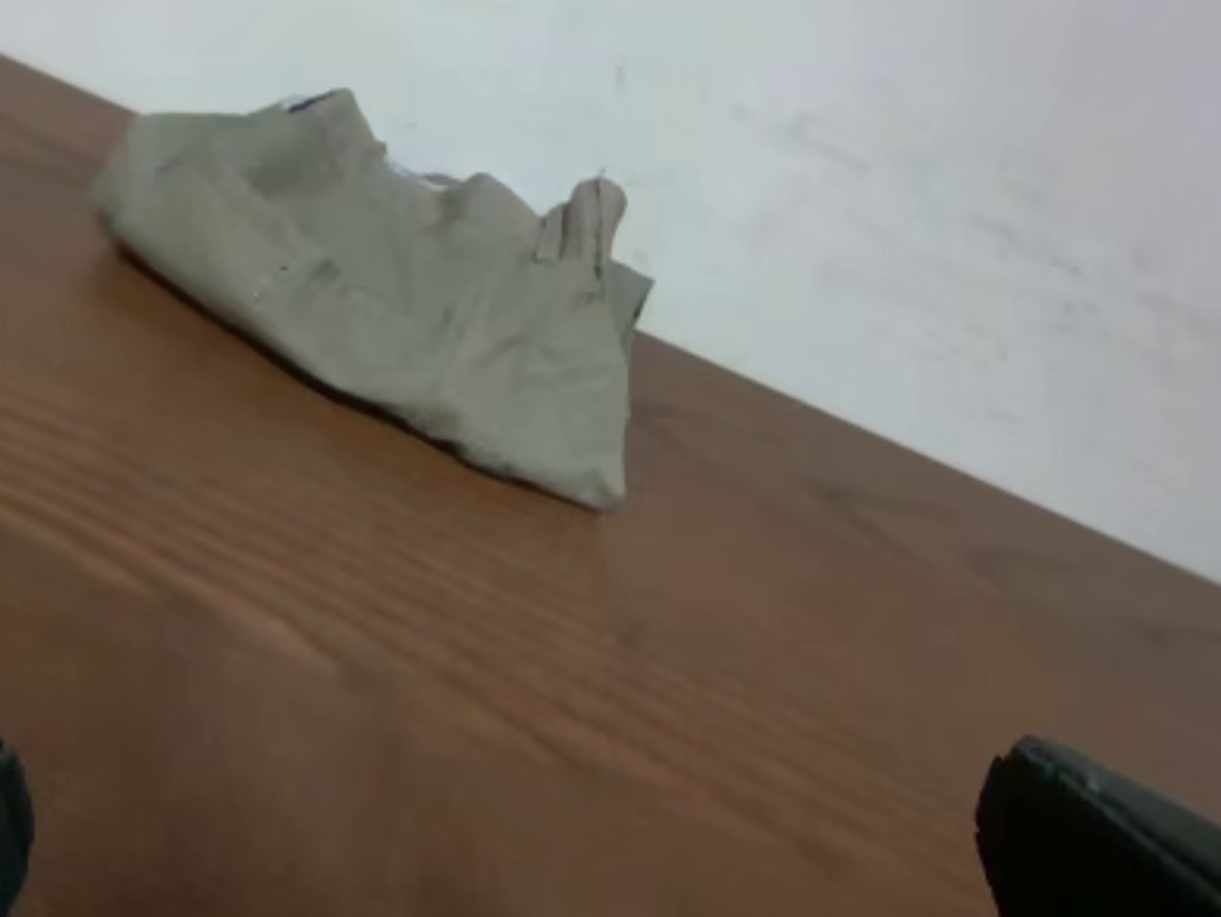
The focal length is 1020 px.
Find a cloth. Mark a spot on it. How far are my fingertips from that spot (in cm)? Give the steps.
Where the fingertips would meet: pixel (501, 794), depth: about 9.5 cm
Cloth: pixel (453, 306), depth: about 46.1 cm
Forward = object depth - fingertip depth = 46.1 - 9.5 = 36.6 cm
Right of the fingertips: about -2.6 cm
Down from the fingertips: about -9.1 cm
Distance = sqrt(forward^2 + right^2 + down^2) = sqrt(36.6^2 + (-2.6)^2 + (-9.1)^2) = 37.8 cm
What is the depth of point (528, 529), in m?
0.425
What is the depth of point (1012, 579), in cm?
55.2
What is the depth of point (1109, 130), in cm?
54.0
